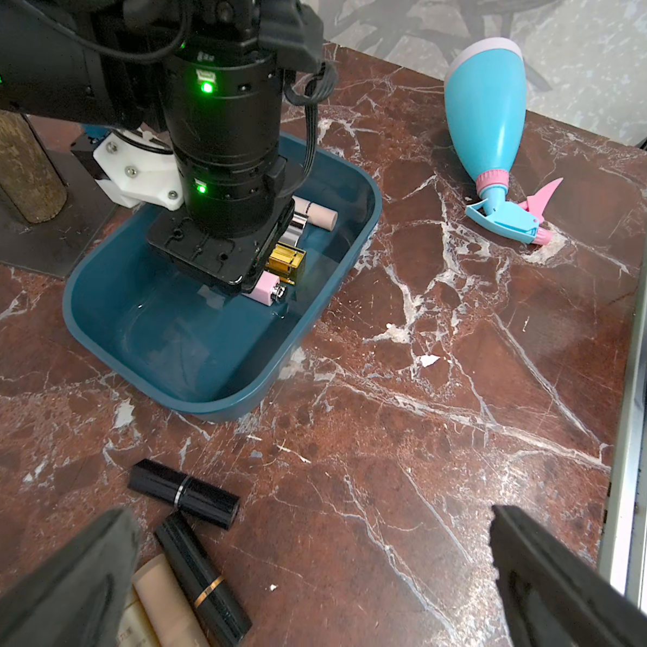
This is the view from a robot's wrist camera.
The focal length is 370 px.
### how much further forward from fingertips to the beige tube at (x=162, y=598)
The approach depth from the fingertips to the beige tube at (x=162, y=598) is about 6.0 cm.

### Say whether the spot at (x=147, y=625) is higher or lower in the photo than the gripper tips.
The spot at (x=147, y=625) is lower in the photo.

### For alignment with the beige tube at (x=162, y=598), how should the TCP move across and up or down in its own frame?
The in-plane displacement from the gripper axis to the beige tube at (x=162, y=598) amounts to 8.7 cm left and 14.7 cm down.

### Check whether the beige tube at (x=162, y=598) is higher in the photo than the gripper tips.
No.

